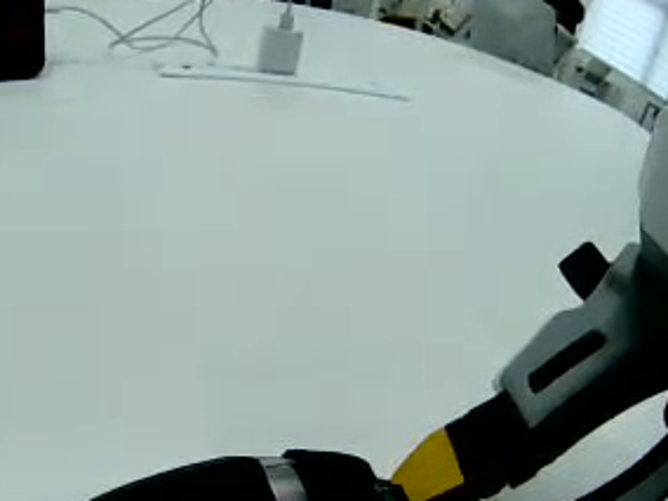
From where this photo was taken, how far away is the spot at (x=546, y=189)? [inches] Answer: 19.9 inches
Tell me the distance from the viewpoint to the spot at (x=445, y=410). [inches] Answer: 8.3 inches
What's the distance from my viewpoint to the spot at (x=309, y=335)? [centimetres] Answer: 22.4 centimetres
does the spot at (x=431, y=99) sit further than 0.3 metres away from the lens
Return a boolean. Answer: true
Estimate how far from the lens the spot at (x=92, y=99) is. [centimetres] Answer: 37.2 centimetres
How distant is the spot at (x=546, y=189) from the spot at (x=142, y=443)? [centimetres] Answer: 47.7 centimetres
